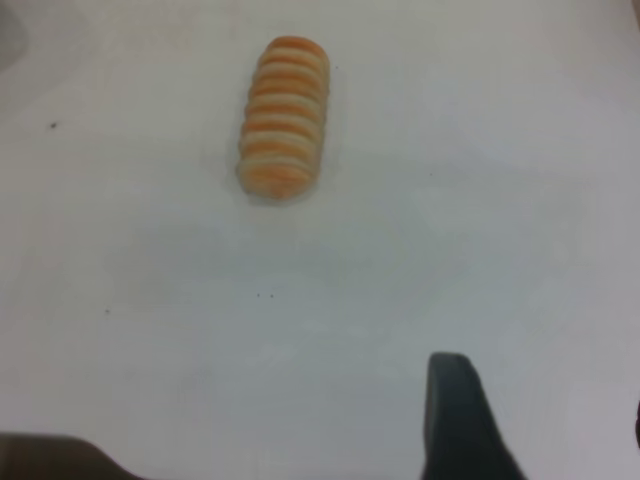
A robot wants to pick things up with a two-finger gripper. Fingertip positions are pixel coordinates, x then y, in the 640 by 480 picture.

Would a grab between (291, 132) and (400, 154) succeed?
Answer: No

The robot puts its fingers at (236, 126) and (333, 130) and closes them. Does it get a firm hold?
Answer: Yes

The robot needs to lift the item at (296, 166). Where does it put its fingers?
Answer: [[232, 117], [338, 127]]

